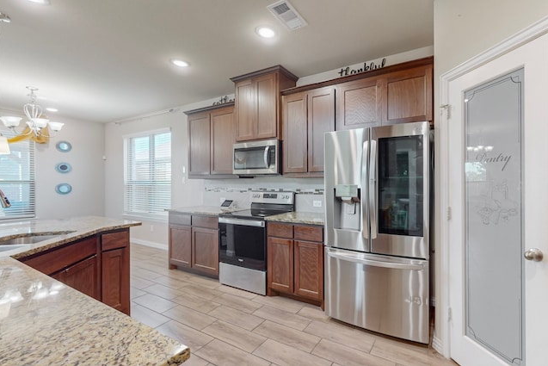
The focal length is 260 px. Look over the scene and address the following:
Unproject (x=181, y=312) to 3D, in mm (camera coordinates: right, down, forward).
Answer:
(-955, 1326, 2633)

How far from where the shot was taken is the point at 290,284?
2.82 m

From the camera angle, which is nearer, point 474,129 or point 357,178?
point 474,129

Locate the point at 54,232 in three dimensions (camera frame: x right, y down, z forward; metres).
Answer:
(-1.72, 0.39, 2.01)

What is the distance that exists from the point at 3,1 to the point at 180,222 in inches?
109

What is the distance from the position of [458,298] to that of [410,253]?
1.36ft

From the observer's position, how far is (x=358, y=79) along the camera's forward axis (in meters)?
2.71

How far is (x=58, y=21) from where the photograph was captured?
2231 millimetres

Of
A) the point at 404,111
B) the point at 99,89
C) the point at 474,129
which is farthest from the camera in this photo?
the point at 99,89

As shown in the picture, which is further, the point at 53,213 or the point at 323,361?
the point at 53,213

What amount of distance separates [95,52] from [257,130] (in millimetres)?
1950

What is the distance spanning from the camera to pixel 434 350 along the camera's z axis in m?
2.03

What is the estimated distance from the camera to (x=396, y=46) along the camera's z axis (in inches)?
107

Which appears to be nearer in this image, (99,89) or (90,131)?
(99,89)

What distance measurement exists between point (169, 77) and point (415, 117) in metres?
3.06

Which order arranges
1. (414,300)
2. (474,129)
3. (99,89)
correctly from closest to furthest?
(474,129)
(414,300)
(99,89)

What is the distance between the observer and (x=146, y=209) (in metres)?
5.38

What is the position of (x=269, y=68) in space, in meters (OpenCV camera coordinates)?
(-0.05, -1.42, 3.19)

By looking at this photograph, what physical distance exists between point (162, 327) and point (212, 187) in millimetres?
2400

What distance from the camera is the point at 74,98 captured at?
167 inches

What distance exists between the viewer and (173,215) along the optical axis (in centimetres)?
385

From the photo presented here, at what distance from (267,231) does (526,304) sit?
2159 mm

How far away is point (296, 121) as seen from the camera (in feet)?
10.2
